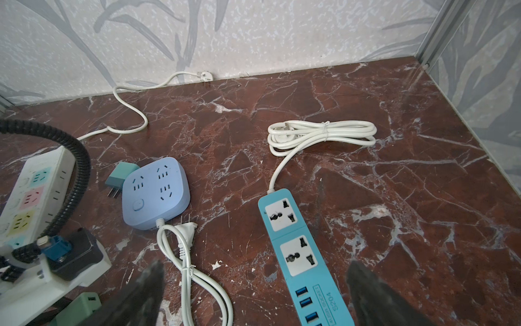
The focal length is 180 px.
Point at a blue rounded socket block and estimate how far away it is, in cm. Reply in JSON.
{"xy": [156, 192], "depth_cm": 29.0}
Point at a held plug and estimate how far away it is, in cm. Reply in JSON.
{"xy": [84, 303], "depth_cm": 22.7}
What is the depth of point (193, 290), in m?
0.240
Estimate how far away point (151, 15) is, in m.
0.399
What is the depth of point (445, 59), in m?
0.389
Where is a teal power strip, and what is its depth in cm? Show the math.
Pixel: (299, 248)
Edges: (282, 273), (321, 255)
Span in pixels = √((321 − 282)² + (273 − 255)²) = 43 px
Real span ≈ 4.9 cm
Depth = focal length × real span ÷ span in pixels = 180 × 4.9 ÷ 43 = 20.5 cm
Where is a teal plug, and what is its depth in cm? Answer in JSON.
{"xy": [120, 176], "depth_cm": 32.1}
